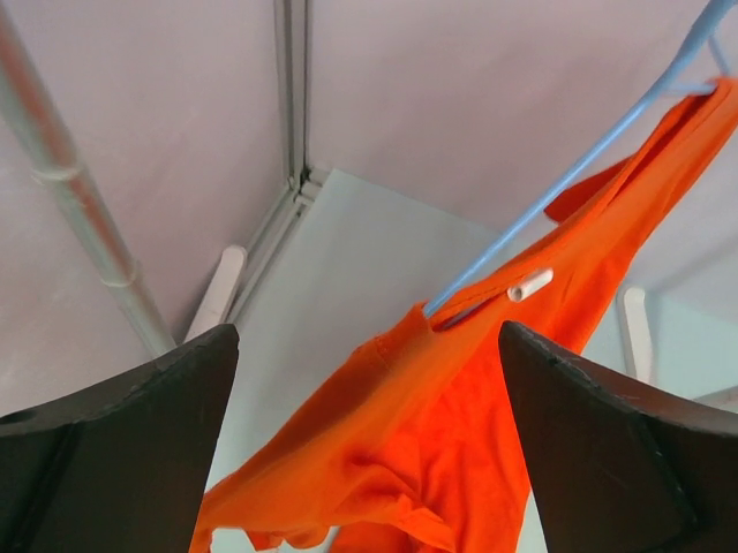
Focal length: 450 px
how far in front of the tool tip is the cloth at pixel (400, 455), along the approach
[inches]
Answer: 3.1
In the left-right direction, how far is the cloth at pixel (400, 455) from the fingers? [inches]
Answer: right 1.2
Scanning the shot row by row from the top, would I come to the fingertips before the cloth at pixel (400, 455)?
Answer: yes
